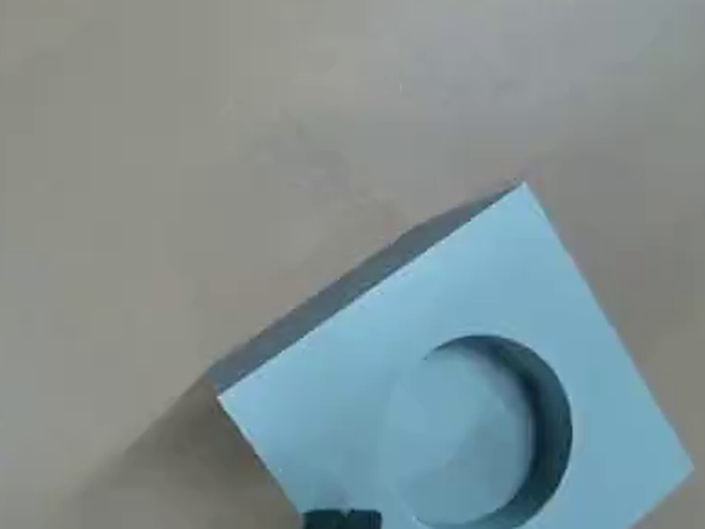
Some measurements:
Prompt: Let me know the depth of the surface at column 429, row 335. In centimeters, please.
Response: The depth is 16.5 centimeters.

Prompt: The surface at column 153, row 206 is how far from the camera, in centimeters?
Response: Approximately 23.0 centimeters.

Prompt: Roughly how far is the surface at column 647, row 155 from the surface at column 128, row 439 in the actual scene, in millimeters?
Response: I get 215 millimeters.

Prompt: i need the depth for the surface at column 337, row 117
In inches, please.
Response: Maybe 9.6 inches.

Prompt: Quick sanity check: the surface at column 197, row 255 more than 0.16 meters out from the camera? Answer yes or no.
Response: Yes

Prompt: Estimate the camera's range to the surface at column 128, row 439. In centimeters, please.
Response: The depth is 22.3 centimeters.

